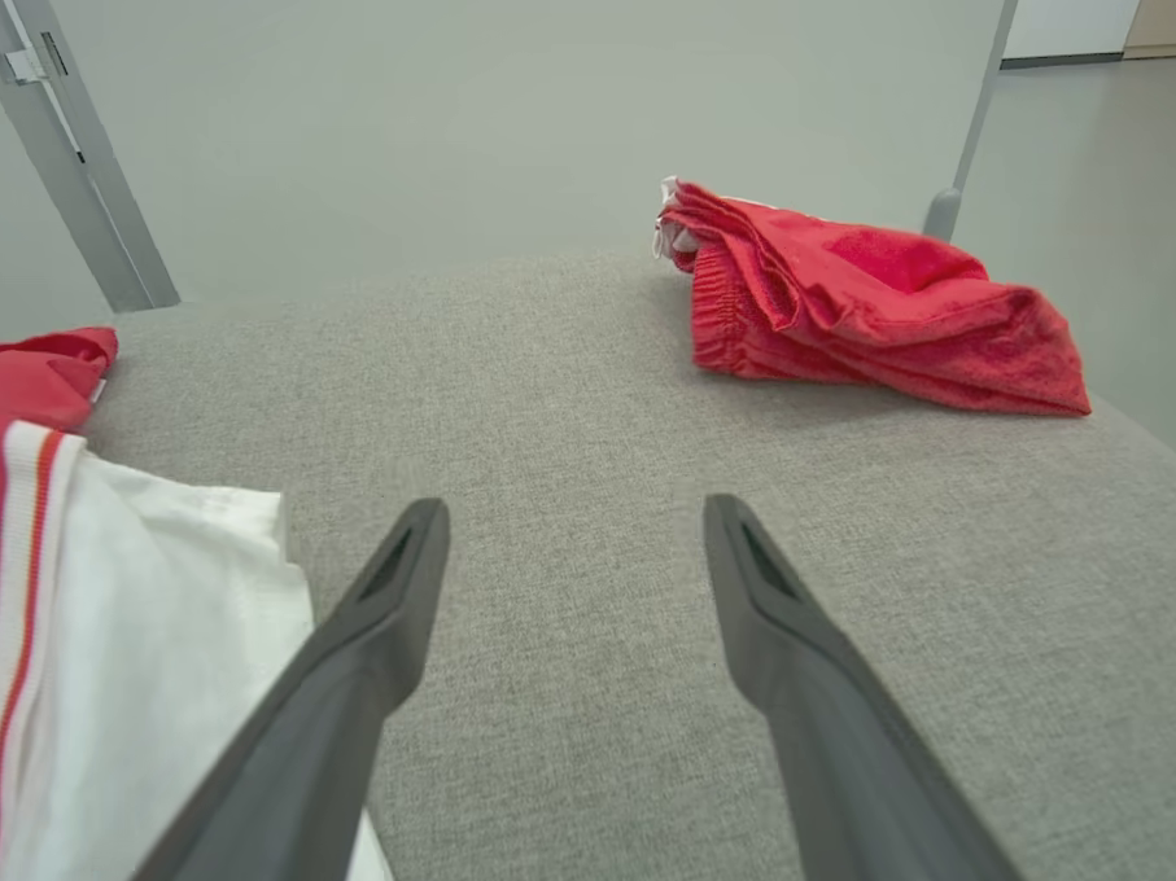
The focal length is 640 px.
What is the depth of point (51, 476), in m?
0.146
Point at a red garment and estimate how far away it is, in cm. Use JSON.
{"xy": [835, 302], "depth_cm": 21.2}
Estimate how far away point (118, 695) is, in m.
0.132
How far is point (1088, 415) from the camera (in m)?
0.256
